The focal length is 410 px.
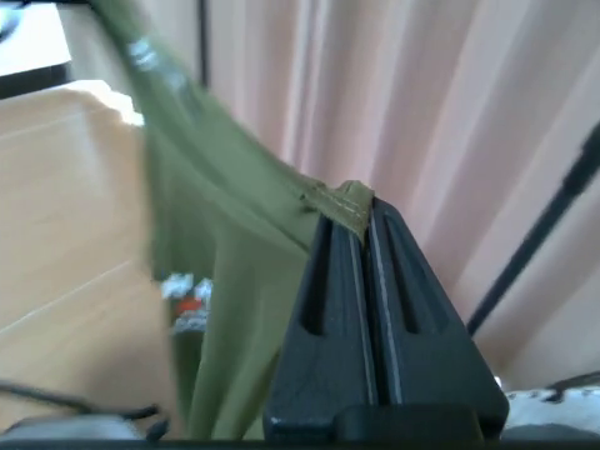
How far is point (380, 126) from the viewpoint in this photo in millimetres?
835

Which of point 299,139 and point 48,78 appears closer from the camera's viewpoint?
point 299,139

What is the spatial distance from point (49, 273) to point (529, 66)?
4.021 feet

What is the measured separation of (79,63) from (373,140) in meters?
1.33

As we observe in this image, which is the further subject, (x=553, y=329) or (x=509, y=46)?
(x=553, y=329)

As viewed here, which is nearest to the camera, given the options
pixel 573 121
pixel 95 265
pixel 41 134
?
pixel 573 121

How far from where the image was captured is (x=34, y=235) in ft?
4.04

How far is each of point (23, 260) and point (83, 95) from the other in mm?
834

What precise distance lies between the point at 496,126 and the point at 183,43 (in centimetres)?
78.0

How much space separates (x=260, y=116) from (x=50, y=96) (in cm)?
115.3

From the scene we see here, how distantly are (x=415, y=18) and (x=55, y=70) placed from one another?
172.7 cm

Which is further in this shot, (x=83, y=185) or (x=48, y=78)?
(x=48, y=78)

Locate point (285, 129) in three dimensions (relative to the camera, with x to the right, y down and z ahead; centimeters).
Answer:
(-3.4, -23.6, 101.2)

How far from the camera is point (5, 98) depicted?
5.577 feet

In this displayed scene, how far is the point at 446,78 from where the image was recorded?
2.166ft

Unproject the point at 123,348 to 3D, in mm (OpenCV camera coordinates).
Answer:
(-423, 297, 1005)

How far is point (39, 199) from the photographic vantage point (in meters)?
1.33

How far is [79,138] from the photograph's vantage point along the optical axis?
153.5 centimetres

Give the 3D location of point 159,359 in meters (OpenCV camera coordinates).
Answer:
(-0.332, 0.319, 0.987)

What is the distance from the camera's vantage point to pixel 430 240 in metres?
0.92

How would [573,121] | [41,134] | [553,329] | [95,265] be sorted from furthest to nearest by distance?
[41,134]
[95,265]
[553,329]
[573,121]

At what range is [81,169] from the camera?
4.683 feet

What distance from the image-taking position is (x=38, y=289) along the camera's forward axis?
1.11 metres
